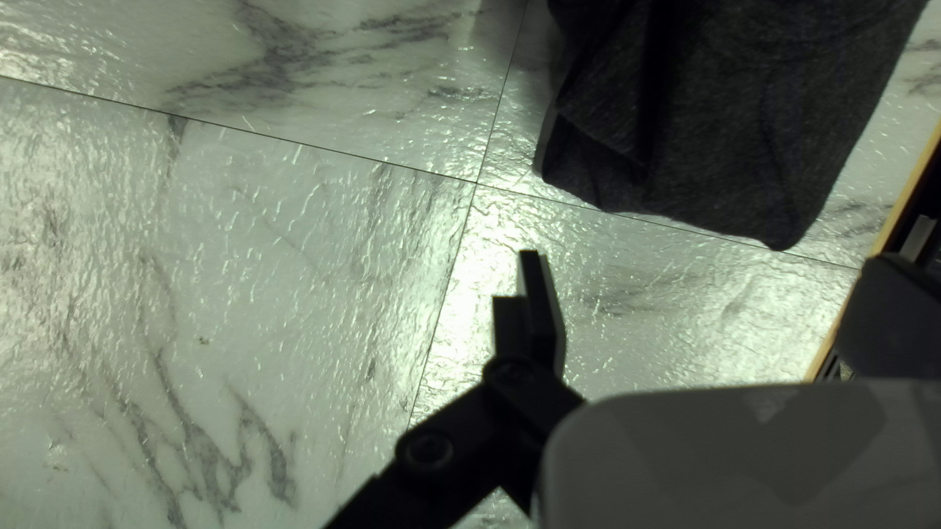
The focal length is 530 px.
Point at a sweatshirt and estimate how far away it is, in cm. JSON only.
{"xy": [705, 117], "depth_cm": 21.7}
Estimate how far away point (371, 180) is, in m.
0.24
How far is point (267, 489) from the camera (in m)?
0.28
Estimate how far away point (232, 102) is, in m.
0.21
